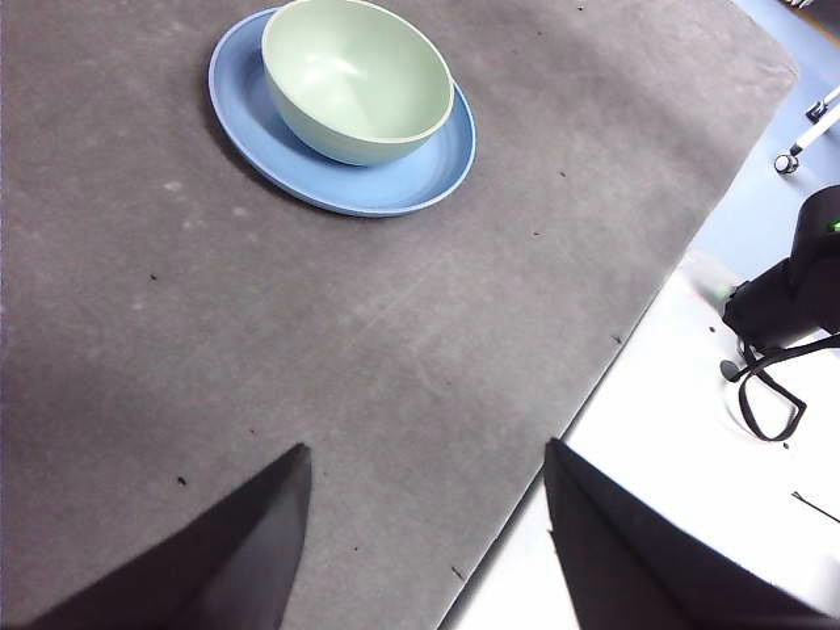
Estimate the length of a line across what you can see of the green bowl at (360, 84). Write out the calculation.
Real size ≈ 13.7 cm
Edge pixels: (268, 82), (452, 82)
Apparent size = 452 - 268 = 184 px
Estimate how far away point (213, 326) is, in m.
0.354
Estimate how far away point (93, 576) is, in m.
0.279
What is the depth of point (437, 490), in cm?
35.8
